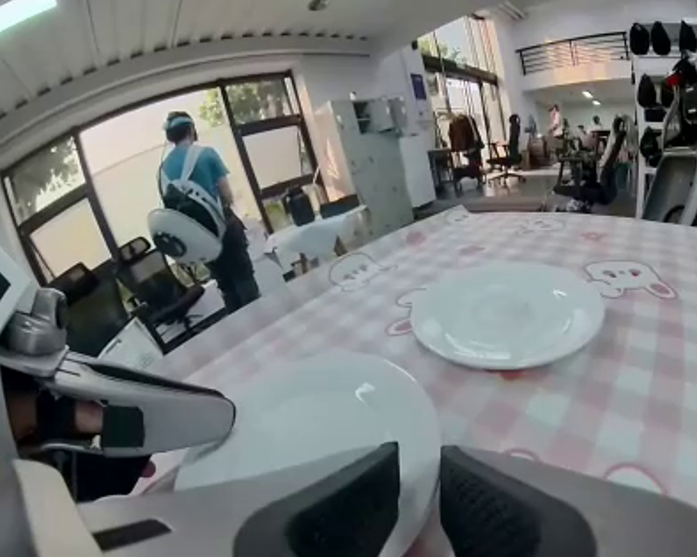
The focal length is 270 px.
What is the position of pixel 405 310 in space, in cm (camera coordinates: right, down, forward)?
(5.5, 3.0, 25.2)

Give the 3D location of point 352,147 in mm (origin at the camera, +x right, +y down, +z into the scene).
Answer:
(5, -1607, 3218)

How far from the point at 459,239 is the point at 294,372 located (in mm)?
328

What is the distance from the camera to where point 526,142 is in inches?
147.63

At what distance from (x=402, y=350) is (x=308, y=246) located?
1.366 metres

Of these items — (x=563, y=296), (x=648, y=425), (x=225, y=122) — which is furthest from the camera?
(x=225, y=122)

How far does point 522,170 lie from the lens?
3.896 metres

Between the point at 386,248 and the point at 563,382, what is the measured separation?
33.8 centimetres

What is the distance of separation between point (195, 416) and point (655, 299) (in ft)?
1.102

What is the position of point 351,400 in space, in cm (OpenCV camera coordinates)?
(-0.1, 6.9, 14.3)

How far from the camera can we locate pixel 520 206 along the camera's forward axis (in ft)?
8.986

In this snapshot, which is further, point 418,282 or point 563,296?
point 418,282

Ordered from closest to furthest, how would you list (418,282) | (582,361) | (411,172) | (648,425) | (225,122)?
(648,425)
(582,361)
(418,282)
(225,122)
(411,172)

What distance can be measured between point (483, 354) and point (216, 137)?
147.74 inches

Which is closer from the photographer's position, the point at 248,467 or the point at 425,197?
the point at 248,467

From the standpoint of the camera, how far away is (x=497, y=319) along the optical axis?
0.613 ft

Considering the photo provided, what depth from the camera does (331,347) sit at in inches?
9.33

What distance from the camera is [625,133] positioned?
141.1cm

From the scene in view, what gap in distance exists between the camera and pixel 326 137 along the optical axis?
10.687ft

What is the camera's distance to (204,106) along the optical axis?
9.532ft

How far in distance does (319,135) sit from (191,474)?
375.9cm

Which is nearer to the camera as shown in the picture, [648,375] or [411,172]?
[648,375]

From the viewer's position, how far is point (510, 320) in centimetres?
17.9
